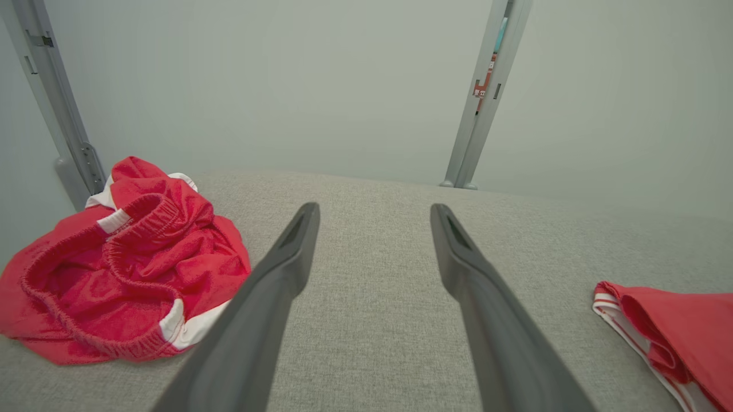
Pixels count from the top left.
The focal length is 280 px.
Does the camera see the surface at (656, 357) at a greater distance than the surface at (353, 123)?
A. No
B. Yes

A

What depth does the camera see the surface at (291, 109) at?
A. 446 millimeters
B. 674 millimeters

B

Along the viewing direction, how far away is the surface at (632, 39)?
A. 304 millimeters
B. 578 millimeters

B

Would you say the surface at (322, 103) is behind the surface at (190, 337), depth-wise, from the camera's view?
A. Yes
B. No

A

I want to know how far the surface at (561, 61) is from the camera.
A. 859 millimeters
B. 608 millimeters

B

